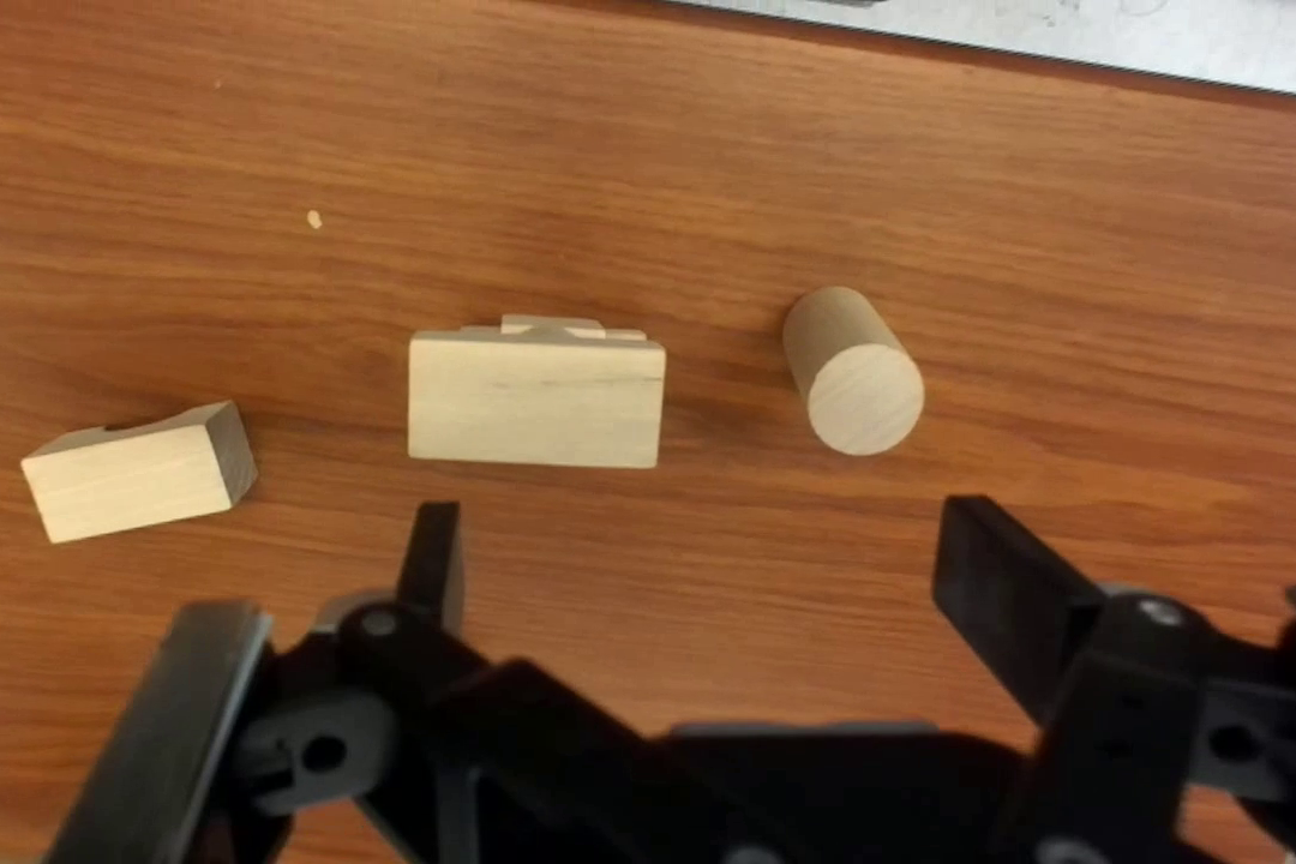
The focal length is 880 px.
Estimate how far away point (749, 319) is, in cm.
29.3
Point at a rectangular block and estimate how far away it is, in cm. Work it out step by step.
Position in the image: (157, 472)
Edges: (131, 429), (150, 525)
Size in pixels = √((150 − 131)² + (525 − 429)²) = 98 px
Actual size ≈ 3.2 cm
Depth = focal length × actual size / size in pixels = 880 × 3.2 / 98 = 28.7 cm
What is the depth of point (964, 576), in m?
0.15
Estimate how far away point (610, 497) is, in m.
0.31
